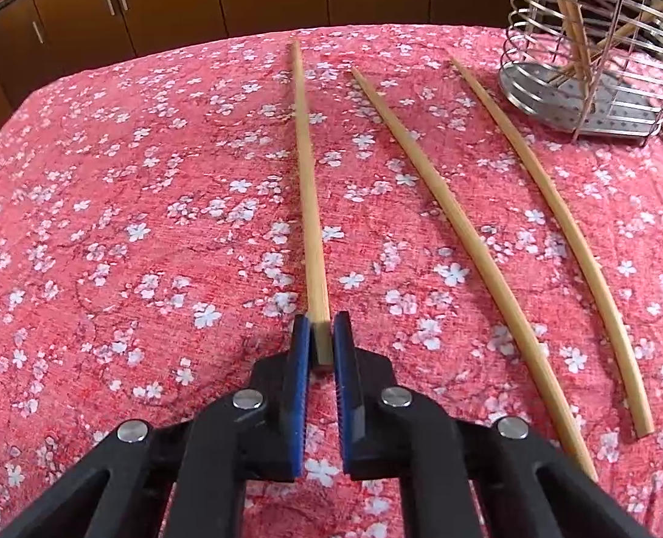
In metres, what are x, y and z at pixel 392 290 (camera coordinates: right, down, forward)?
(0.023, 0.008, 0.142)

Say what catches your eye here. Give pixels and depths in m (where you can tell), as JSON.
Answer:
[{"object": "chopstick", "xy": [309, 189], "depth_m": 0.168}, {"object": "wire rack", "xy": [604, 37]}, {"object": "table", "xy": [81, 262], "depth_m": 0.155}]

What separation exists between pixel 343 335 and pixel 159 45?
1466 mm

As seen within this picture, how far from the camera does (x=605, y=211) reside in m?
0.156

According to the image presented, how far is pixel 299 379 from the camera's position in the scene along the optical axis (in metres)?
0.090

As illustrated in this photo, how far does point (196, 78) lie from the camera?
0.247 metres

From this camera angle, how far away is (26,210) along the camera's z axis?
18.0 cm

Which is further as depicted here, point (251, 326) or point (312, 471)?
point (251, 326)

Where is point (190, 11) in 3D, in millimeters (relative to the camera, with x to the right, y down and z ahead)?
(-501, -895, 1028)

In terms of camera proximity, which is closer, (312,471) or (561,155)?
(312,471)

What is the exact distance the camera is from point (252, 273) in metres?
0.149

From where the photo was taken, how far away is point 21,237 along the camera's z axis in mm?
167

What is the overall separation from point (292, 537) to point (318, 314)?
78 millimetres

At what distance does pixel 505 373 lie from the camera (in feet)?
0.393

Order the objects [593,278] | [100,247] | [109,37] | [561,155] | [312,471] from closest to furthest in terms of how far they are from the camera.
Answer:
[312,471] → [593,278] → [100,247] → [561,155] → [109,37]

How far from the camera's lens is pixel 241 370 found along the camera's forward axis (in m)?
0.127

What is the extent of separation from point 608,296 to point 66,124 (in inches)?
14.37

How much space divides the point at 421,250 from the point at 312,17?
51.47 inches
